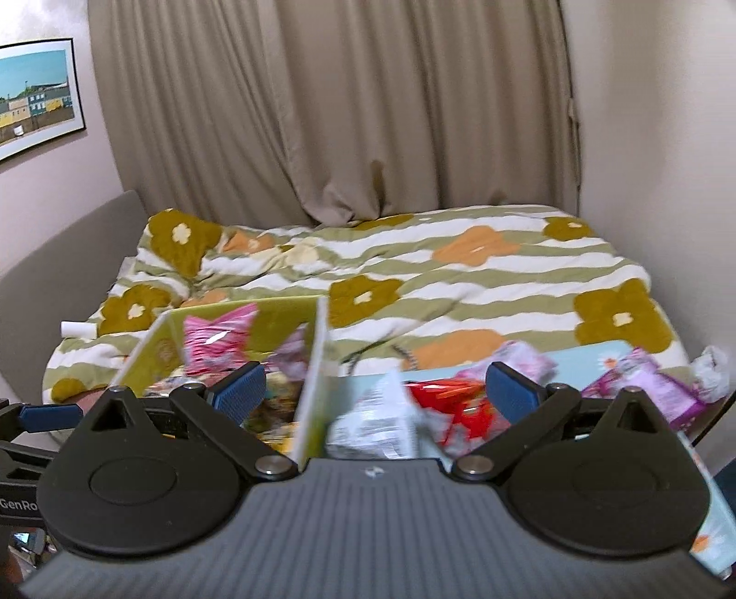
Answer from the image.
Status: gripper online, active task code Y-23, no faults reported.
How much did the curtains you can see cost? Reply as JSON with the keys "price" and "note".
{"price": null, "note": "I can't tell the price of the curtains from a photo."}
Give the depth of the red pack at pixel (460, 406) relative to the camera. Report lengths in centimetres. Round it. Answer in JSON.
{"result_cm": 31}
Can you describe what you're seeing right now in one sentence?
Beyond my dark gripper with blue pads, a box and several shiny, colourful packs sit in front of a bed with a striped floral quilt, with closed curtains behind it.
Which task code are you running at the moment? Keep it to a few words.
Task code Y-23.
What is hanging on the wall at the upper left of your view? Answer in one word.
Picture
